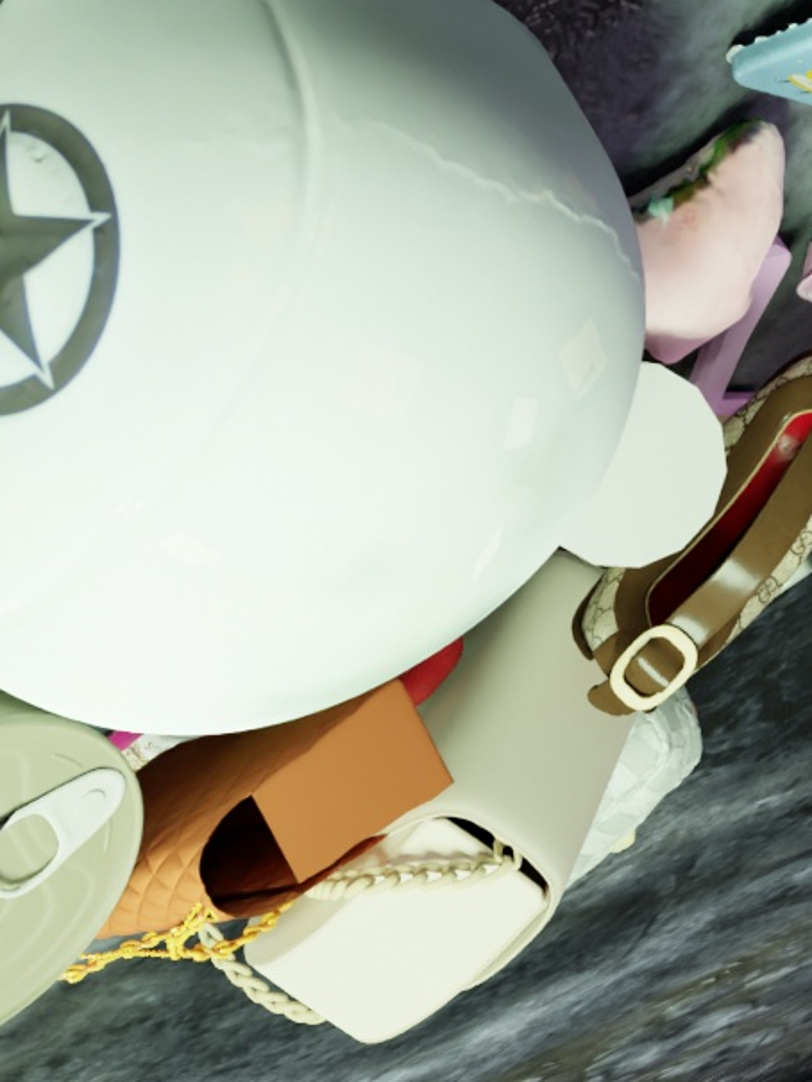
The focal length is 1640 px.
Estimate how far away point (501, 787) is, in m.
0.678
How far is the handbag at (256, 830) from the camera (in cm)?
61.8
